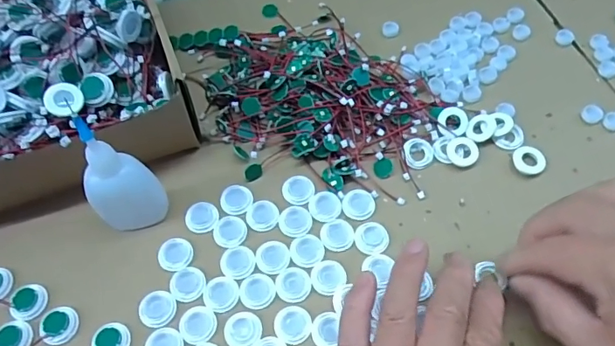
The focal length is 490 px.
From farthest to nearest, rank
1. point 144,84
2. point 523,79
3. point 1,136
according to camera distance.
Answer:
point 523,79 > point 144,84 > point 1,136

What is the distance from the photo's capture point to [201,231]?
33.7cm

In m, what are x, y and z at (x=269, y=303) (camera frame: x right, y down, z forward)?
(-0.024, 0.083, 0.312)

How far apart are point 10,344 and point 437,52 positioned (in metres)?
0.372

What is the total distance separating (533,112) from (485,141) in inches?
2.07

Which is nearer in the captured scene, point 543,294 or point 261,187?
point 543,294

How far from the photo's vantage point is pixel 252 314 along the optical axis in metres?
0.308

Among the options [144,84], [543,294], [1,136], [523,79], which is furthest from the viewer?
[523,79]

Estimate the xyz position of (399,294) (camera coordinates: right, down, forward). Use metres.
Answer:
(0.051, 0.067, 0.271)

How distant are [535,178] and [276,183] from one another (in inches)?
7.37

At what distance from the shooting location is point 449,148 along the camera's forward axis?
14.37 inches

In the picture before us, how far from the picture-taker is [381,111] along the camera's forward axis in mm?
372

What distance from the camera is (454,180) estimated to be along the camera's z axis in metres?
0.357

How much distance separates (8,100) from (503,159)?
336 millimetres

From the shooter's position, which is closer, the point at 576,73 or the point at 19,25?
the point at 19,25

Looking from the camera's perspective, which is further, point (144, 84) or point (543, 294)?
point (144, 84)

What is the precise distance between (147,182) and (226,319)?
10.1 centimetres

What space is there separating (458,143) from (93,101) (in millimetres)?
257

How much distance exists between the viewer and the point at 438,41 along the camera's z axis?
422mm

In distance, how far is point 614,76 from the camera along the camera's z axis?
0.398 metres

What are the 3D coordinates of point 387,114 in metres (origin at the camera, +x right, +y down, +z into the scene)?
(0.061, -0.045, 0.373)

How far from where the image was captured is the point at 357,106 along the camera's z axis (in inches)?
14.57

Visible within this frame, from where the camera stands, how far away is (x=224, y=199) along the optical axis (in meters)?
0.350
